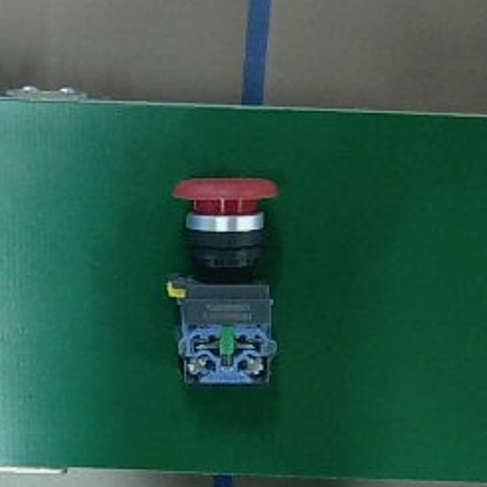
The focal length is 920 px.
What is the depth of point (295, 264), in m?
0.366
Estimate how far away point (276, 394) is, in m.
0.375
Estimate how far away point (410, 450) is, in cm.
37.8
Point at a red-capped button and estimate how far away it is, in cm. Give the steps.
Pixel: (214, 194)
Endpoints: (175, 196), (274, 196)
Apparent size = 274 - 175 = 99 px
Actual size ≈ 3.8 cm
Depth = focal length · actual size / apparent size = 920 · 3.8 / 99 = 35.3 cm
